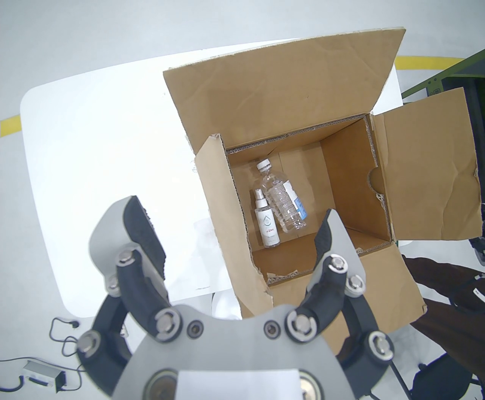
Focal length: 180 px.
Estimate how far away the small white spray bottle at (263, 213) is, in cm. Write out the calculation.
True size ~ 14.0 cm
Edges: (257, 188), (272, 247)
Apparent size = sqrt((272 - 257)**2 + (247 - 188)**2) = 61 px
Distance = focal length * true size / apparent size = 180 * 14.0 / 61 = 41.3 cm
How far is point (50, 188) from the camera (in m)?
0.410
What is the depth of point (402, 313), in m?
0.265
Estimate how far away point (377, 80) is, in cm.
24.7
